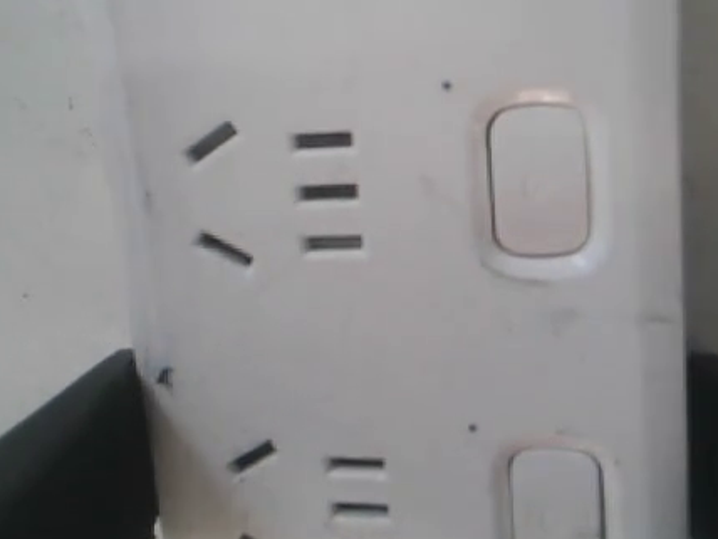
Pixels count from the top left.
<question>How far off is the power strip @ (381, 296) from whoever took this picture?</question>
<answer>3.6 in.</answer>
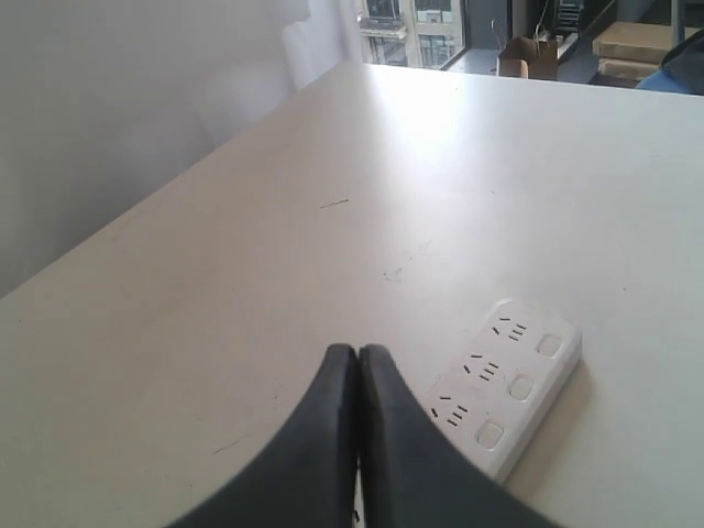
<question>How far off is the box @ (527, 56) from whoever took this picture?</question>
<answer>64.7 in.</answer>
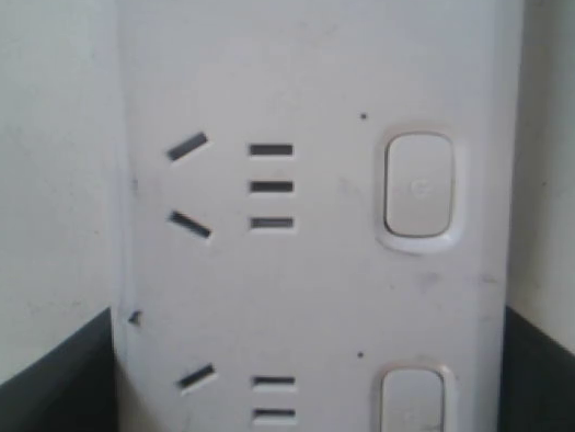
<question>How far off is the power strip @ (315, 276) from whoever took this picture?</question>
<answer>3.0 in.</answer>
